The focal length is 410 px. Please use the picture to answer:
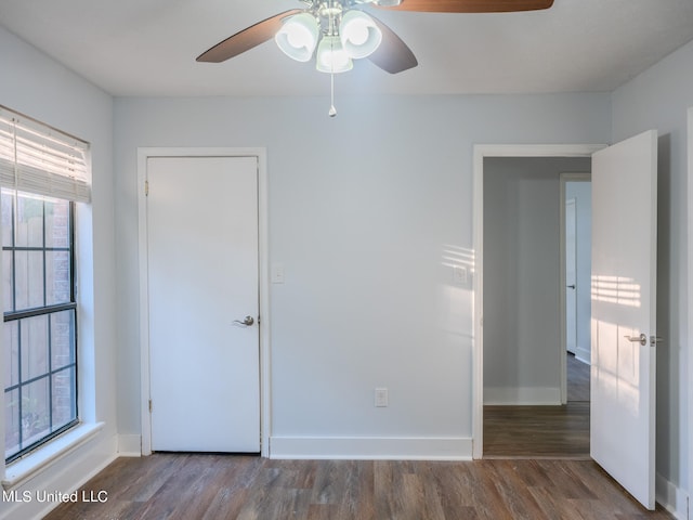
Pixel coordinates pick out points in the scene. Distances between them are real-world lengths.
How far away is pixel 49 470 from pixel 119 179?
177 cm

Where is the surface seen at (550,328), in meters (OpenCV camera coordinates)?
(1.84, 0.62, 3.69)

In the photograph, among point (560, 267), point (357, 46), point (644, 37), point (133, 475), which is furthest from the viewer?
point (560, 267)

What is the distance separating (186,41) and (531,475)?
10.2ft

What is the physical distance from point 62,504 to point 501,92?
11.6 feet

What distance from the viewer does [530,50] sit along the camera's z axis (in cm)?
211

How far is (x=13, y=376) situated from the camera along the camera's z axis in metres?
2.09

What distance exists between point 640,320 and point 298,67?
7.60 ft

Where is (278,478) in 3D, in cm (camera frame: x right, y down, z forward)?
(-41, 132, 248)

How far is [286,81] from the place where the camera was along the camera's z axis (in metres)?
2.50

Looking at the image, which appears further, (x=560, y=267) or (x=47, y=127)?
(x=560, y=267)

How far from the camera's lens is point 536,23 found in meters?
1.85

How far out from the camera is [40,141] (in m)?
2.17

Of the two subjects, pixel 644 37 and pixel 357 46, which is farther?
pixel 644 37

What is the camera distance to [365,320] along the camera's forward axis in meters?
2.75

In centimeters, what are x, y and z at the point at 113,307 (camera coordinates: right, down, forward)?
(-157, 32, 276)

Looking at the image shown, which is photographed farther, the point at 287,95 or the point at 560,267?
the point at 560,267

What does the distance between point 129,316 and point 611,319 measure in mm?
3079

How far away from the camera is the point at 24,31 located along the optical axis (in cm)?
195

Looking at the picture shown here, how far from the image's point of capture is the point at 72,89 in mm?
2385

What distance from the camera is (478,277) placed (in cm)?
271

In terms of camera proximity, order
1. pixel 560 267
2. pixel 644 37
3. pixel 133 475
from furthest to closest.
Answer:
pixel 560 267, pixel 133 475, pixel 644 37

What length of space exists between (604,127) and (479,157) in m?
0.86
